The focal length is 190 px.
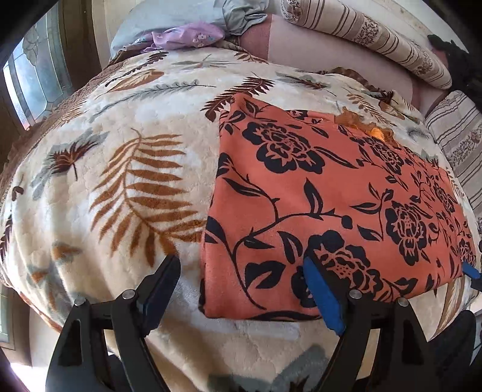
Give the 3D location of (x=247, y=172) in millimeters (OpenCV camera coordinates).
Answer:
(5, -27, 143)

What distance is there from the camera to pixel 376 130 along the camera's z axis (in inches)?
9.87

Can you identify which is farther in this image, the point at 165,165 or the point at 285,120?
the point at 285,120

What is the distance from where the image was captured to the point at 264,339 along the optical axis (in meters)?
0.10

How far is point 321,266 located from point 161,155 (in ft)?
0.58

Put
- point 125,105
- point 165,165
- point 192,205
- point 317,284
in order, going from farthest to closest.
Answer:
point 125,105 → point 165,165 → point 192,205 → point 317,284

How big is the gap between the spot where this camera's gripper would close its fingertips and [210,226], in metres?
0.04

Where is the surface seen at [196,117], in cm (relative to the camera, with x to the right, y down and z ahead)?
(-5.9, -12.2, 22.6)

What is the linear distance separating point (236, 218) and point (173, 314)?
7.8 centimetres

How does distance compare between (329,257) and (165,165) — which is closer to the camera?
(329,257)

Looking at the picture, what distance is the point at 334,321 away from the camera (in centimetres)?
6.2

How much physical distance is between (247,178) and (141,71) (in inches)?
19.74

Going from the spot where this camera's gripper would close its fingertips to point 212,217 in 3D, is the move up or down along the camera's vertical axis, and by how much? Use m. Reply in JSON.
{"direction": "up", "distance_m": 0.029}

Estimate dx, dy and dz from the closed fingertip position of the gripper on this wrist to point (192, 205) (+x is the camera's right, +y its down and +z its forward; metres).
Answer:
(-0.039, -0.036, 0.017)

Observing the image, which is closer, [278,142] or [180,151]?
[278,142]

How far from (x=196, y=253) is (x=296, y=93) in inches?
13.47

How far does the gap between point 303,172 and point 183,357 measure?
0.17 m

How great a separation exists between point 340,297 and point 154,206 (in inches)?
5.59

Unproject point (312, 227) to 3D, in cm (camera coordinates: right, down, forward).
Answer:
(5.0, 1.4, 12.1)

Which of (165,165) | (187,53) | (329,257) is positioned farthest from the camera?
(187,53)

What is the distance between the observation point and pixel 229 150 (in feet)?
0.49

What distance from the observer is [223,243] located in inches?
4.16

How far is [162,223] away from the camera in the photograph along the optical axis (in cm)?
13.3

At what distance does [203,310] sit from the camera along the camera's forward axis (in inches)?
3.69

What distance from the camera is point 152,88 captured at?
28.0 centimetres

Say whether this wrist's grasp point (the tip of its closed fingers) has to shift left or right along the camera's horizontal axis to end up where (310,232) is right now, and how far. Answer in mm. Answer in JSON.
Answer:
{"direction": "right", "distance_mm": 48}

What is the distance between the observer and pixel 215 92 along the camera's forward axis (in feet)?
0.89
